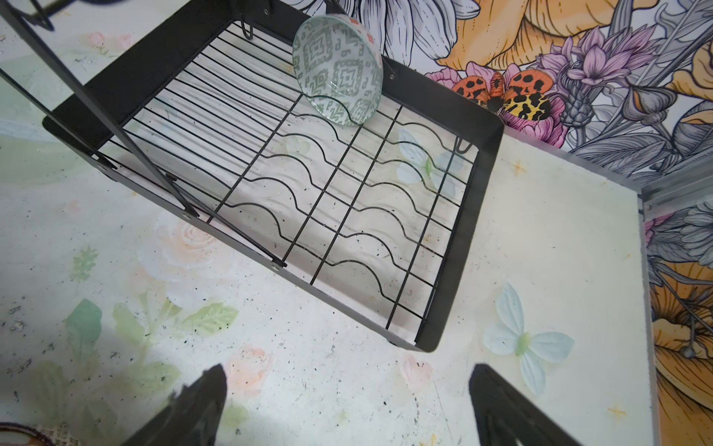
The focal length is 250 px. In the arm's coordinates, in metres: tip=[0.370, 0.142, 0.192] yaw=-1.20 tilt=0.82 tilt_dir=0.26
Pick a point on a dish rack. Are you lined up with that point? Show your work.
Dish rack: pixel (462, 231)
Going straight down, the gripper lands at: (326, 349)
Gap right in the picture: about 0.145 m
Gap up in the picture: about 0.113 m
Picture right, in the arm's axes = (cos(yaw), sin(yaw)) = (cos(-1.20), sin(-1.20)) = (0.362, -0.932)
Picture up, in the arm's axes = (-sin(yaw), cos(yaw)) = (0.932, 0.362)
Move = gap right * picture right + gap up * picture up = 0.145 * (0.362, -0.932) + 0.113 * (0.932, 0.362) = (0.158, -0.094) m
Goal = tip + move = (0.370, 0.142) + (0.158, -0.094) = (0.528, 0.048) m
Distance to move = sqrt(0.158^2 + (-0.094)^2) = 0.184 m
Lined up (within 0.02 m)? 0.184 >= 0.02, so no
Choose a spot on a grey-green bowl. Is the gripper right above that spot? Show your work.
Grey-green bowl: pixel (337, 70)
Going straight down, the gripper lands at: (326, 349)
Gap right in the picture: about 0.004 m
Gap up in the picture: about 0.330 m
Picture right, in the arm's axes = (cos(yaw), sin(yaw)) = (cos(-1.20), sin(-1.20)) = (0.362, -0.932)
Picture up, in the arm's axes = (-sin(yaw), cos(yaw)) = (0.932, 0.362)
Move = gap right * picture right + gap up * picture up = 0.004 * (0.362, -0.932) + 0.330 * (0.932, 0.362) = (0.309, 0.116) m
Goal = tip + move = (0.370, 0.142) + (0.309, 0.116) = (0.679, 0.258) m
Distance to move = sqrt(0.309^2 + 0.116^2) = 0.330 m
Lined up (within 0.02 m)? 0.330 >= 0.02, so no
